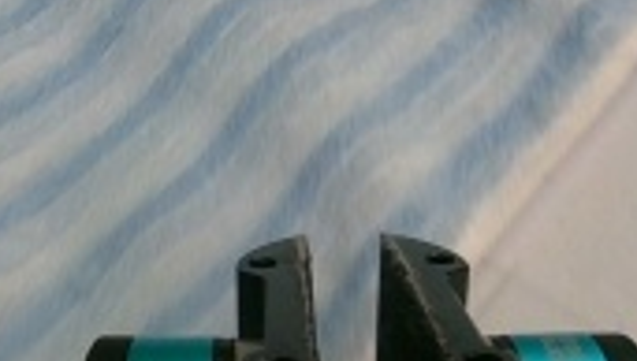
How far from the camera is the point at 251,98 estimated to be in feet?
0.533

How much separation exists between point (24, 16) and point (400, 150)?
8.7 cm

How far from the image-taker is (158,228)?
14.2cm

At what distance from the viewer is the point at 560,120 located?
0.162 meters

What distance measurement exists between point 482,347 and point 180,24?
119 mm

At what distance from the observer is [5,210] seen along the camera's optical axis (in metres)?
0.143

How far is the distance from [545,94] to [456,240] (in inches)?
1.61

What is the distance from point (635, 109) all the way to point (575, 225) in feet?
0.106

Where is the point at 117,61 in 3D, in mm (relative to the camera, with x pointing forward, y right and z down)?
(168, -41, -24)

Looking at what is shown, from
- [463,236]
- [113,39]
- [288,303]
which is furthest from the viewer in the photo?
[113,39]

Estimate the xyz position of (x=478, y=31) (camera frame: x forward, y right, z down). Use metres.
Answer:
(0.177, 0.033, -0.031)

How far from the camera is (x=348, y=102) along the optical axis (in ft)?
0.534

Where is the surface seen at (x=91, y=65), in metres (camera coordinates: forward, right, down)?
(0.167, -0.047, -0.023)

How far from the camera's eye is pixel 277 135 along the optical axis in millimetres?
156

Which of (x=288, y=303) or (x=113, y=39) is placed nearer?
(x=288, y=303)

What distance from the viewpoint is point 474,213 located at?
14.7cm

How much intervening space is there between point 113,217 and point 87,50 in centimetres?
4.4

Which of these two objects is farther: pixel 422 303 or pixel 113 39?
pixel 113 39

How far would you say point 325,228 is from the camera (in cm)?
14.3

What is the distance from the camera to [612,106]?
0.540 feet

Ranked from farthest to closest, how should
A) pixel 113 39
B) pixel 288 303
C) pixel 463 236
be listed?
1. pixel 113 39
2. pixel 463 236
3. pixel 288 303
